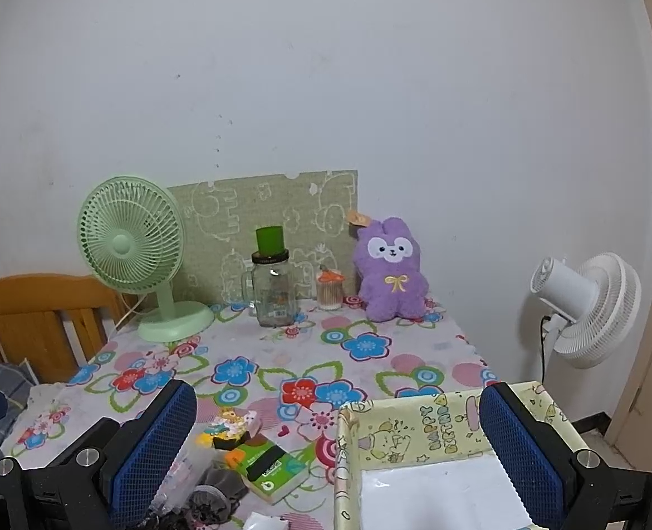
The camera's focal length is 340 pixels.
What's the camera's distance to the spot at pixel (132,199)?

Around 49.8 cm

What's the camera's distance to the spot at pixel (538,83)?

Around 65.1 cm

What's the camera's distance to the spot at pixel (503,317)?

Around 82.1 cm

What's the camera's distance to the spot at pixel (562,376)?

Around 89.4 cm

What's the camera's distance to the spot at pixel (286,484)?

Around 27.4 cm

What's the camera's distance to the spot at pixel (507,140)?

Around 69.7 cm

